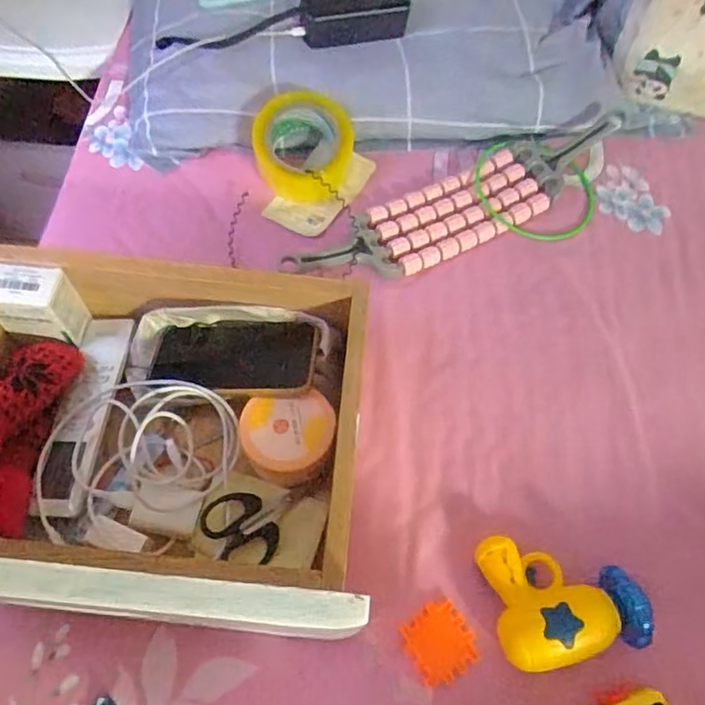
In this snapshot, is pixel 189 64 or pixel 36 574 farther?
pixel 189 64

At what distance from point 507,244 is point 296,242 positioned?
0.237 m

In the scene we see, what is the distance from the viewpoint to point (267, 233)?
25.00 inches

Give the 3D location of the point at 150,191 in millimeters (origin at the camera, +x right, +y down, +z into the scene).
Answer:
(-234, -186, 653)

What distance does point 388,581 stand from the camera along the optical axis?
0.478m

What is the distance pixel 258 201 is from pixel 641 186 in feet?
1.339

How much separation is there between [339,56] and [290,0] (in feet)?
0.287

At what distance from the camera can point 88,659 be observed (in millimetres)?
440

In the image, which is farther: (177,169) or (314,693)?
(177,169)

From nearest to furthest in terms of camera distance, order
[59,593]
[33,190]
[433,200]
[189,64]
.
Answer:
1. [59,593]
2. [433,200]
3. [189,64]
4. [33,190]

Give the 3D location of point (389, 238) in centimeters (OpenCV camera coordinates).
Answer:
(4.1, -12.6, 62.0)

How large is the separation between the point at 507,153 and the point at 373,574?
1.555 feet

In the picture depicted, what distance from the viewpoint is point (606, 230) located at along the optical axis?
60.5 centimetres

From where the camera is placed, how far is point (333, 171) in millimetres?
605

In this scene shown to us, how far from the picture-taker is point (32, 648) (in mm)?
438

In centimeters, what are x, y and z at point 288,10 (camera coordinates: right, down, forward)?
(-7.3, -38.5, 63.5)

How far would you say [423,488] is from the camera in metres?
0.523

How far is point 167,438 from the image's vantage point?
1.674 ft

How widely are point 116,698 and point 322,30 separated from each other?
0.704 meters

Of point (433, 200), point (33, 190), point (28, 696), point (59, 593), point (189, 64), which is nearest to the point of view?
point (59, 593)

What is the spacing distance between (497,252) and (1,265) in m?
0.482

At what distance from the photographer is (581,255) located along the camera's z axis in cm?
61.2

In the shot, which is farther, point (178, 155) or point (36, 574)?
point (178, 155)
